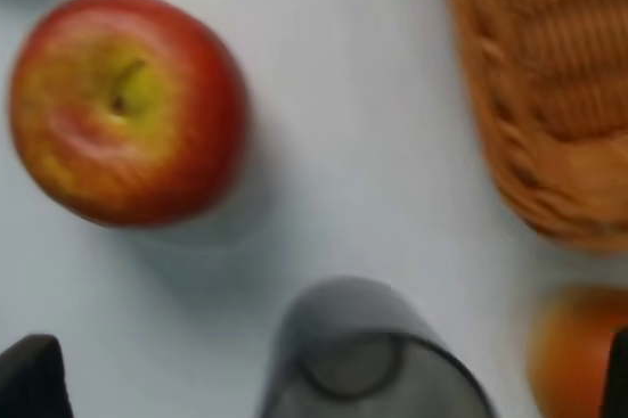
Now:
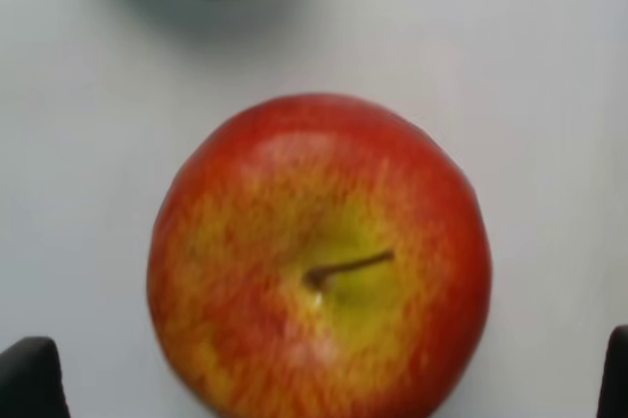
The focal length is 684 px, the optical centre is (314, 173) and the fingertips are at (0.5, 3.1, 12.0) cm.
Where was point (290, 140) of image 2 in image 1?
[73, 17]
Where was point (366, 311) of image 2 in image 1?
[148, 112]
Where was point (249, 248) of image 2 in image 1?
[61, 90]
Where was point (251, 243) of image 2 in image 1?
[62, 86]
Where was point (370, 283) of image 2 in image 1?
[146, 93]
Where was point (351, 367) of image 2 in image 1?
[148, 148]
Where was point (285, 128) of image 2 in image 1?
[70, 12]
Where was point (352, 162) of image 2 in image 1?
[113, 20]
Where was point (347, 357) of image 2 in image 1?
[143, 142]
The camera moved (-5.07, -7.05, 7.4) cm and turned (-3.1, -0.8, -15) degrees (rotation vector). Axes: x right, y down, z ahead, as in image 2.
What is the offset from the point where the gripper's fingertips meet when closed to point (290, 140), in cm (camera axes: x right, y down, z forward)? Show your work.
Same point in image 1: (73, 17)
Lens distortion: small
With the camera's turn undone = (73, 17) rotated by (3.1, 0.8, 15) degrees = (134, -78)
Disparity in y = -78 − 140 = -218 px
Pixels from centre = -78 − 173 = -251 px
Depth = (focal length × move down − pixels from centre × move ahead) / disparity = (684 × (-7.05) − (-251) × 7.4) / (-218) = (-4822.2 − (-1857.4)) / (-218) = -2964.8 / (-218) = 13.6 cm
Right of the camera = (x − centre x) × depth / focal length = (290 − 314) × 13.6 / 684 = -0.5 cm
Down from the camera = (y − centre y) × depth / focal length = (140 − 173) × 13.6 / 684 = -0.7 cm
Offset = (right, down, depth) − fingertips = (-0.5, -0.7, 13.6) − (0.5, 3.1, 12.0) = (-1.0, -3.8, 1.6) cm
If I closed now, would that point be between the fingertips? no
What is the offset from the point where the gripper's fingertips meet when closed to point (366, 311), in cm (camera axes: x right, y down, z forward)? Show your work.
Same point in image 1: (148, 112)
Lens distortion: small
With the camera's turn undone = (148, 112) rotated by (3.1, 0.8, 15) degrees = (183, 35)
Disparity in y = 35 − 311 = -276 px
Pixels from centre = 35 − 173 = -138 px
Depth = (focal length × move down − pixels from centre × move ahead) / disparity = (684 × (-7.05) − (-138) × 7.4) / (-276) = (-4822.2 − (-1021.2)) / (-276) = -3801 / (-276) = 13.8 cm
Right of the camera = (x − centre x) × depth / focal length = (366 − 314) × 13.8 / 684 = 1.0 cm
Down from the camera = (y − centre y) × depth / focal length = (311 − 173) × 13.8 / 684 = 2.8 cm
Offset = (right, down, depth) − fingertips = (1.0, 2.8, 13.8) − (0.5, 3.1, 12.0) = (0.5, -0.3, 1.8) cm
If I closed now, would that point be between the fingertips? no
